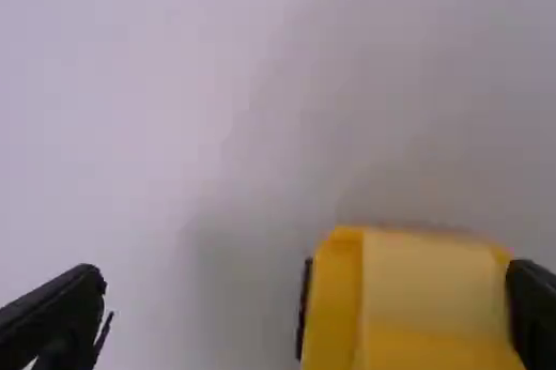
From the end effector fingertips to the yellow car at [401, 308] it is 2.2 centimetres.
